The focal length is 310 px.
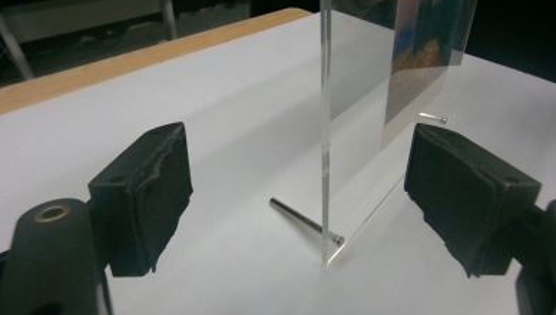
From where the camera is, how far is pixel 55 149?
287 mm

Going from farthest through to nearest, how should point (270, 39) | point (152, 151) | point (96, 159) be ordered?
point (270, 39) → point (96, 159) → point (152, 151)

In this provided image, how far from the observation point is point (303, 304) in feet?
0.656

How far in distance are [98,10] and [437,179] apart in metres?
1.771

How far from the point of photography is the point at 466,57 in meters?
0.533

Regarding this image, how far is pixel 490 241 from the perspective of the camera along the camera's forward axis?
3.04 inches

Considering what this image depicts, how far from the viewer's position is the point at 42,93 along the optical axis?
0.381 metres

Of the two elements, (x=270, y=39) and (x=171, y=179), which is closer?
(x=171, y=179)

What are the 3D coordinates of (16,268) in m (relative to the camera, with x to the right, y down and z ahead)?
(-0.045, 0.019, 0.053)

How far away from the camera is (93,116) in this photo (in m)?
0.328

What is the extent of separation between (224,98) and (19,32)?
4.855 feet

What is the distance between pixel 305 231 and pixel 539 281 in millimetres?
182

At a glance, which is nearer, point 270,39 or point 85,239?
point 85,239

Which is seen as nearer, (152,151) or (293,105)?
(152,151)

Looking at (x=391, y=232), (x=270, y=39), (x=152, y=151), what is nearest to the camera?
(x=152, y=151)

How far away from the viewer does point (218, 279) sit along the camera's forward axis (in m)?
0.208

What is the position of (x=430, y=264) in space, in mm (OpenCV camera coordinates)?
(113, 79, 229)

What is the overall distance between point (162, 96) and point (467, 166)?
0.350 meters

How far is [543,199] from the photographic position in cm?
28.5

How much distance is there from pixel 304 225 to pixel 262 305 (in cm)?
7.0

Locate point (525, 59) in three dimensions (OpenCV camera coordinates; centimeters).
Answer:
(51.7, -20.5, 64.2)

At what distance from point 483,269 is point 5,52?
1.913m

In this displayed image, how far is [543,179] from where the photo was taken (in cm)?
30.6
